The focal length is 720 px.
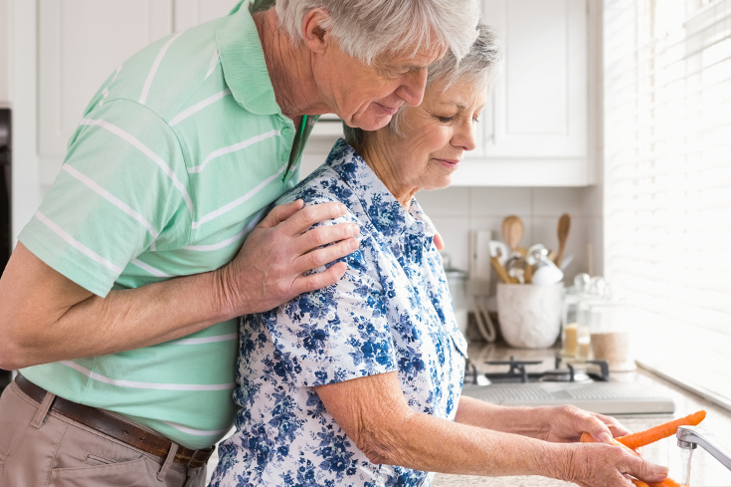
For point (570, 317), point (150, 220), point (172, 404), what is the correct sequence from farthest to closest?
point (570, 317) → point (172, 404) → point (150, 220)

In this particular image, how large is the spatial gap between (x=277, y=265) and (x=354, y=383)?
16 cm

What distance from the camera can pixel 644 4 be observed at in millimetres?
2108

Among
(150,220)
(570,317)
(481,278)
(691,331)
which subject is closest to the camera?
(150,220)

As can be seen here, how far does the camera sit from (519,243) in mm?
2565

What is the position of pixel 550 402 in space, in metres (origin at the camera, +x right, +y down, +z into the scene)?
(0.40, 0.34, 1.54)

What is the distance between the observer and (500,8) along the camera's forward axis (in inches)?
88.8

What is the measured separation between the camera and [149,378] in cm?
90

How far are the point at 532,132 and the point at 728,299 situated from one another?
2.95 ft

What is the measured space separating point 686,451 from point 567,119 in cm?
142

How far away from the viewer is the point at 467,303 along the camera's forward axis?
8.07ft

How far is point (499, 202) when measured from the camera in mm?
2569

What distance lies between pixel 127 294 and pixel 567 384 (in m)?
1.18

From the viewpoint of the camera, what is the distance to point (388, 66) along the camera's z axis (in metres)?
0.83

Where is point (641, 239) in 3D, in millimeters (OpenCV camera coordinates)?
(796, -11, 2071)

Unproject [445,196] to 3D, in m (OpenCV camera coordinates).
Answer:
(0.28, -0.17, 2.56)

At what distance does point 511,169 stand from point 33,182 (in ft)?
4.87

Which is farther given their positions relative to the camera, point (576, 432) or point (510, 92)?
point (510, 92)

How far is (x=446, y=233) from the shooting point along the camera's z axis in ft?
8.43

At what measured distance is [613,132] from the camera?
2.26m

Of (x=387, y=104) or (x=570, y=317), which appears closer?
(x=387, y=104)

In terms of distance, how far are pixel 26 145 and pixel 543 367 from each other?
1644mm

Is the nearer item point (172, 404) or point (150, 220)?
point (150, 220)
